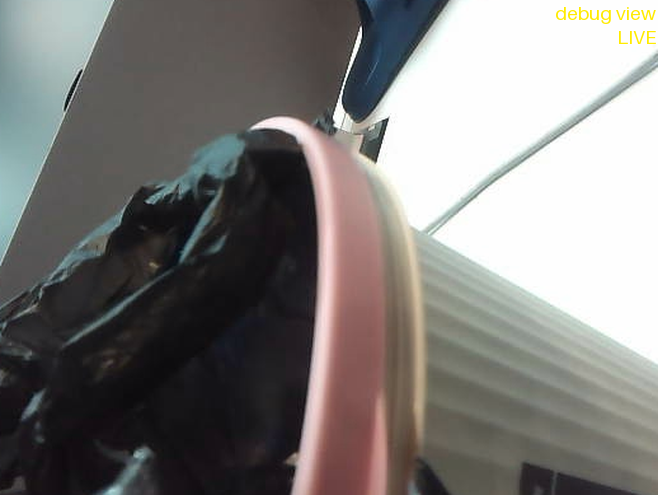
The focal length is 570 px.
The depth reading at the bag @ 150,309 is 12.7 cm.
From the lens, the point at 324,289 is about 12.3 cm away.
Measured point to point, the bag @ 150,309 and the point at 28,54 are 574.7 cm apart.
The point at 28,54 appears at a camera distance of 501.0 cm.
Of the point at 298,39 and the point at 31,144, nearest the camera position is the point at 298,39.
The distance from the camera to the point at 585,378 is 19.6 cm.
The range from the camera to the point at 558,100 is 48.8 cm.
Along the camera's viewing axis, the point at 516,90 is 54.3 cm out.
